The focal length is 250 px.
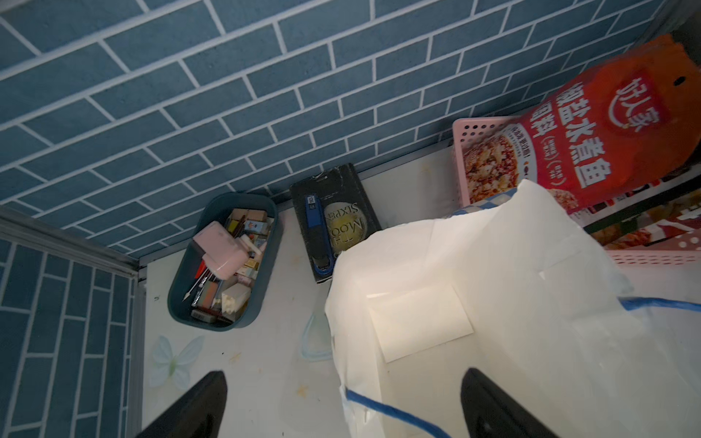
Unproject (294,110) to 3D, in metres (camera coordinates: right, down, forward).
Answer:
(-0.079, -0.187, 0.398)

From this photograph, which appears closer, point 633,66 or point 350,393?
point 350,393

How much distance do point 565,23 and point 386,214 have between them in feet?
1.395

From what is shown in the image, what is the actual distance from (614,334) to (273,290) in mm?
447

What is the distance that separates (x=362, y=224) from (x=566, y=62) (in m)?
0.506

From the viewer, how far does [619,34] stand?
0.470 m

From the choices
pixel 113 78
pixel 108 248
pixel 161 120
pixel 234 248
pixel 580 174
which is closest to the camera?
pixel 113 78

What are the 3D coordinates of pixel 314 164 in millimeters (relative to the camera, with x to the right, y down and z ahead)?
(-59, -133, 508)

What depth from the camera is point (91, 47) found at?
270 millimetres

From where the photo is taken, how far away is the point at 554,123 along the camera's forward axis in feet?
1.175

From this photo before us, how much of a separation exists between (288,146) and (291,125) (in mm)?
43

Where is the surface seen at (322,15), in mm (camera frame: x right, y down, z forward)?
(-25, -251, 302)

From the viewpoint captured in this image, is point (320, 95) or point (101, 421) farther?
point (101, 421)

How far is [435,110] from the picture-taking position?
0.488m

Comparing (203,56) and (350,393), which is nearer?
(350,393)

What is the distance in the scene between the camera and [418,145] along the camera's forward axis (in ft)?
1.820

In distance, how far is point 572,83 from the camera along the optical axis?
35.6 centimetres

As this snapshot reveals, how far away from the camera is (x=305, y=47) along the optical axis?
327mm

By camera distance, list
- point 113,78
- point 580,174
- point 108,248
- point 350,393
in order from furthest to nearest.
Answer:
point 108,248, point 580,174, point 113,78, point 350,393

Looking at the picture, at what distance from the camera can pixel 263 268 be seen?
17.26 inches

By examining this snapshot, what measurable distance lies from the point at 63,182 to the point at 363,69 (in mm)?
491

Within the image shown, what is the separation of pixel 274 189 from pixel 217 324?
26.9cm

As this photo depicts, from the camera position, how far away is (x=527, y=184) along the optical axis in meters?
0.194
